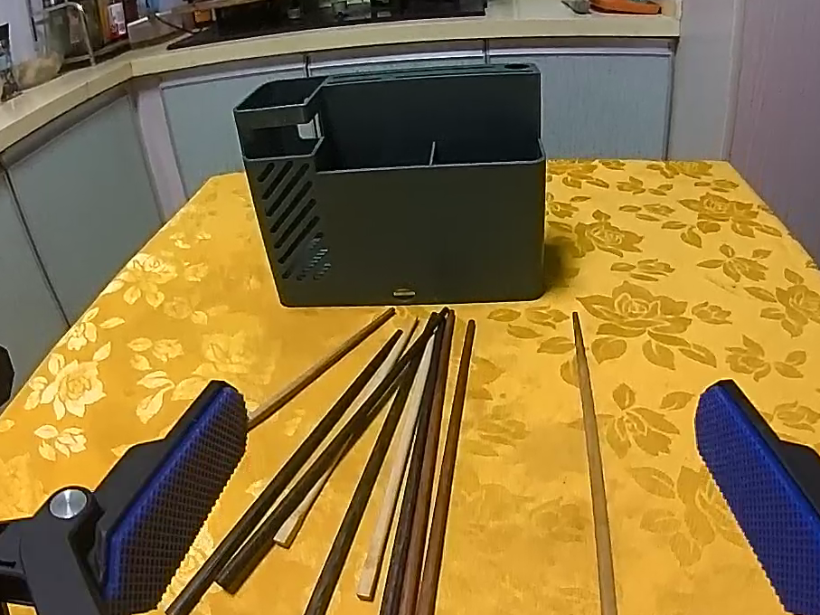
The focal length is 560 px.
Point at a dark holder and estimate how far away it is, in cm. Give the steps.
Position in the image: (415, 222)
Opposite edges: (249, 190), (546, 179)
Apparent size = sqrt((546 - 249)^2 + (190 - 179)^2) = 297 px
True size ≈ 21.0 cm
Depth = focal length * true size / apparent size = 560 * 21.0 / 297 = 39.6 cm
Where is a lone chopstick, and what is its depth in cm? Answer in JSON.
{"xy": [596, 503], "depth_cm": 25.9}
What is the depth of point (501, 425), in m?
0.315
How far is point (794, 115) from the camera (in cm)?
81.5
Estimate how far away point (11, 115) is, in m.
0.774
